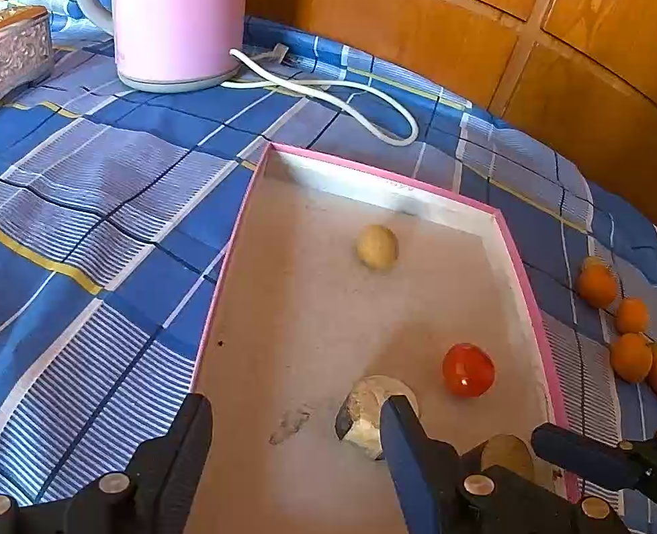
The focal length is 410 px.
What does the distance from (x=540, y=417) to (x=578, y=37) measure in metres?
0.467

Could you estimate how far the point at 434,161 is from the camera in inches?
15.42

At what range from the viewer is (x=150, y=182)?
275mm

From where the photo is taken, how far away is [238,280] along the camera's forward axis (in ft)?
0.718

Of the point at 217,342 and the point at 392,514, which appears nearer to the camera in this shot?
the point at 392,514

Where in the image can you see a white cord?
(365, 96)

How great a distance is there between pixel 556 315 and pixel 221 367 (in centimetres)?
26.0

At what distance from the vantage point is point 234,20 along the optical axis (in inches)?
14.82

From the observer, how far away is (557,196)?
419 millimetres

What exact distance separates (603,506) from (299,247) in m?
0.220

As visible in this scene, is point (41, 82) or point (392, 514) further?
point (41, 82)

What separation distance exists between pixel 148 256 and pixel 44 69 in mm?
367

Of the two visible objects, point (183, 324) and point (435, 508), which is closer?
point (435, 508)

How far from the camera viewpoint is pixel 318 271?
25.0cm

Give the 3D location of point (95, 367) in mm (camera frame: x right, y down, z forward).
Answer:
(-113, 48, 173)

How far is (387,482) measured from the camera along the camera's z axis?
17.1 centimetres

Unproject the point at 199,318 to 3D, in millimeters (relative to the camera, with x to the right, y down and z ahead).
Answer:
(-68, 27, 212)

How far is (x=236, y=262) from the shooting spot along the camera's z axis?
21.7cm
